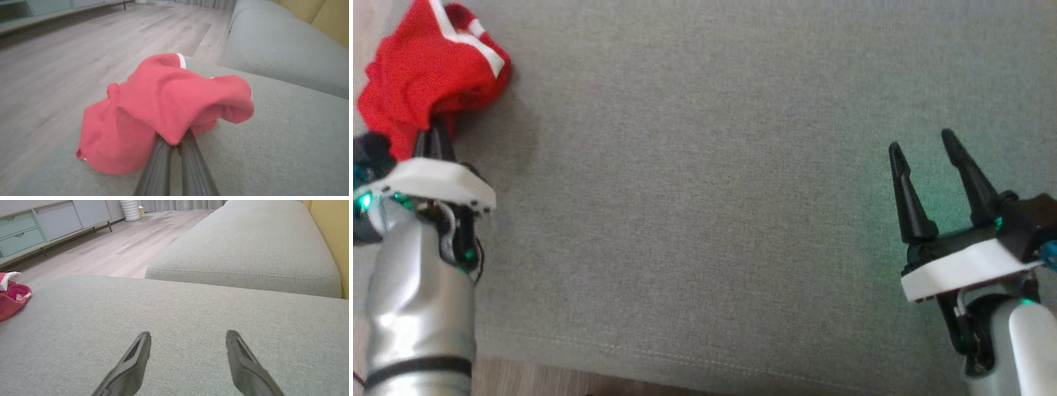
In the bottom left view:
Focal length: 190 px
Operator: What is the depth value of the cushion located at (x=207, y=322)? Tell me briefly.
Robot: I'd estimate 26.1 cm.
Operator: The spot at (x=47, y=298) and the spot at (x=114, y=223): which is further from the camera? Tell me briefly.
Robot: The spot at (x=114, y=223) sits farther back.
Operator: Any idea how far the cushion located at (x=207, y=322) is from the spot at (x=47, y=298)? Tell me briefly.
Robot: My estimate is 37.8 cm.
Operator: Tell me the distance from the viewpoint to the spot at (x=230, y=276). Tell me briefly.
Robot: It's roughly 50.2 cm from the lens.
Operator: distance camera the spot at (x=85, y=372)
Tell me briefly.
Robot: Somewhere near 21.7 cm.
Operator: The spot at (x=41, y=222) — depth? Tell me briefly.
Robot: The depth is 206.6 cm.
